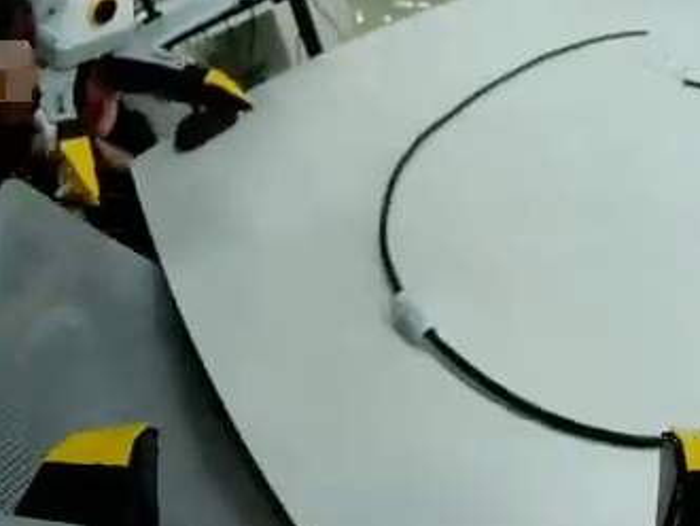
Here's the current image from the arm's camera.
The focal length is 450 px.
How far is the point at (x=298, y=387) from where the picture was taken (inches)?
10.8 inches

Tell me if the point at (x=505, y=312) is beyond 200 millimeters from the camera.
yes

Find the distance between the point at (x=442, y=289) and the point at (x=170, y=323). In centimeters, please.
23.1 centimeters

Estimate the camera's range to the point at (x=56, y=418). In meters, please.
0.214 meters

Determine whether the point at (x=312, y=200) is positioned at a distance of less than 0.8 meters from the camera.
yes

